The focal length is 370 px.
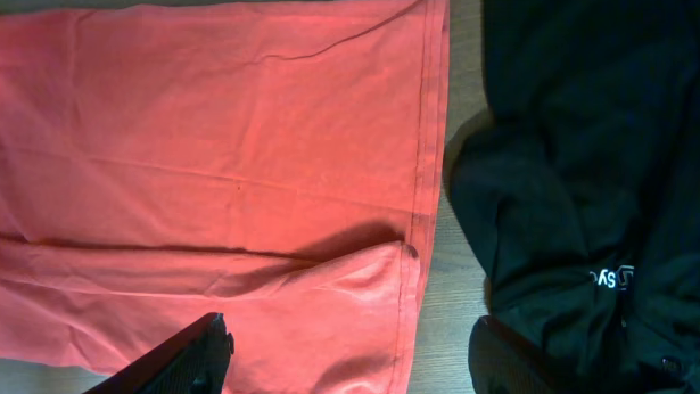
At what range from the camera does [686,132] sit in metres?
0.263

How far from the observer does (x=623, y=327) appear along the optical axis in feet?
0.887

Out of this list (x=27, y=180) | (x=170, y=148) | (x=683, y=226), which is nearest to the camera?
(x=683, y=226)

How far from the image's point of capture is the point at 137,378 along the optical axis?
0.198ft

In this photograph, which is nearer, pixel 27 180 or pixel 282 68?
pixel 282 68

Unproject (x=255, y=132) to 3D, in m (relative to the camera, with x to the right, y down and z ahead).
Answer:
(-0.083, -0.056, 0.324)

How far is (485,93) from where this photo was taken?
293 mm

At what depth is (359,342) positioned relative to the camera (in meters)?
0.320

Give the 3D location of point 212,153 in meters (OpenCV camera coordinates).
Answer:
(-0.124, -0.039, 0.331)

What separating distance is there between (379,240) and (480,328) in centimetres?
22.5

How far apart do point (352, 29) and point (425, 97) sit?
3.29 inches

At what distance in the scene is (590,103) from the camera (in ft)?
0.897

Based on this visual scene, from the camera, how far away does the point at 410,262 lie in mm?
310

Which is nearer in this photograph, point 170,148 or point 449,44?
point 449,44

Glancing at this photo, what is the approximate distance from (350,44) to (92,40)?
0.799 feet

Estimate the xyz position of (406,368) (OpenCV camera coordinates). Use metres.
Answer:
(0.049, 0.147, 0.316)

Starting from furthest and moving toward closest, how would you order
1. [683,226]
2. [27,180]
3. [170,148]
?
1. [27,180]
2. [170,148]
3. [683,226]

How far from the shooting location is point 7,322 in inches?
14.67

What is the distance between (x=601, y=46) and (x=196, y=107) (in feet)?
1.083

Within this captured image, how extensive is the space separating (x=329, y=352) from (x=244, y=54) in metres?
0.272

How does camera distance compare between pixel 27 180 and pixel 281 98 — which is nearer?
pixel 281 98

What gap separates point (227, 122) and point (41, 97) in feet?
0.633

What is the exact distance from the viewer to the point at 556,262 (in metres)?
0.279
